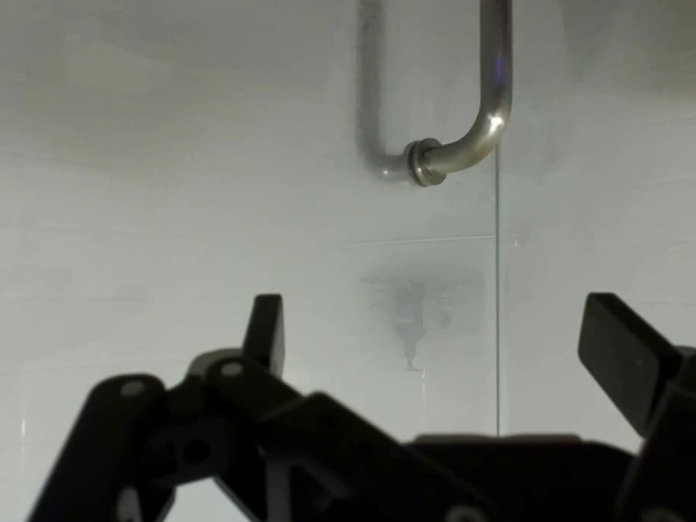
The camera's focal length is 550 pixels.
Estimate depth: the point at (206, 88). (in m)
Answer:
Close to 0.393 m.
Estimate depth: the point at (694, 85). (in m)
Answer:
Close to 0.545 m.
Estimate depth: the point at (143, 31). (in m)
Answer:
Close to 0.363 m.
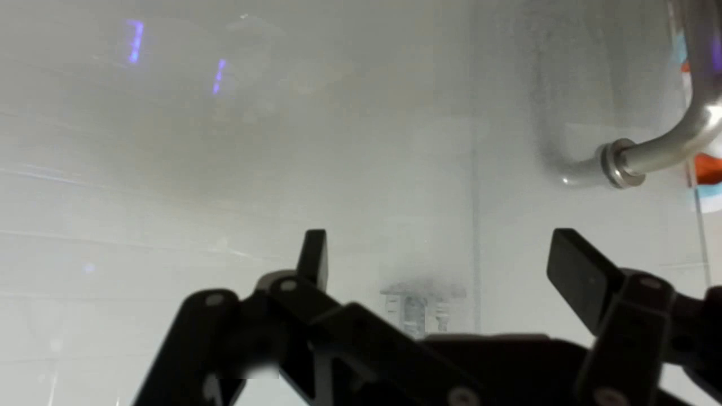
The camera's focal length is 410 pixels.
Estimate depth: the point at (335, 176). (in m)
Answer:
Close to 0.438 m.
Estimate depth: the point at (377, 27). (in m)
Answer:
Close to 0.434 m.
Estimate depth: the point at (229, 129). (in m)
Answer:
Close to 0.369 m.
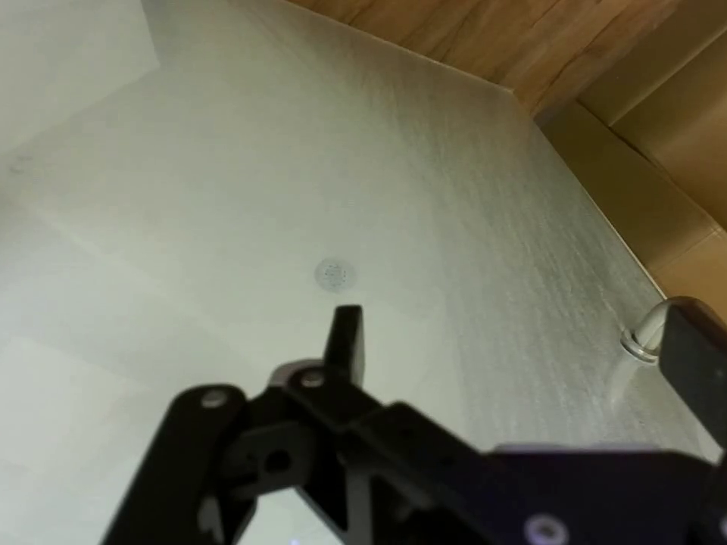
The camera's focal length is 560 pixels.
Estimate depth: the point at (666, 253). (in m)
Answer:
Close to 0.653 m.
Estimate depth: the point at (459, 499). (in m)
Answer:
Close to 0.075 m.
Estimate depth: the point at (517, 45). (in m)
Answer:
Close to 1.113 m.
